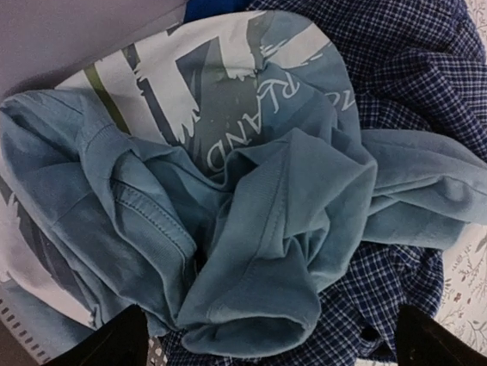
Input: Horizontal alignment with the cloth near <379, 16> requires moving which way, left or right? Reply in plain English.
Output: To grasp the cloth near <379, 16>, the jaws have to slide right.
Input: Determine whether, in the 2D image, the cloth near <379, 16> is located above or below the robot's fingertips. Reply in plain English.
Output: In the 2D image, the cloth near <379, 16> is above the robot's fingertips.
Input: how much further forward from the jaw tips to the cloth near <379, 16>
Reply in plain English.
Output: The cloth near <379, 16> lies ahead of the gripper tips, along the gripper axis, by 5.6 inches.
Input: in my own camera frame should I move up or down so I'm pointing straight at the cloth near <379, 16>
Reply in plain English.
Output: From the wrist cam's viewpoint, getting the tool on the cloth near <379, 16> means going up.
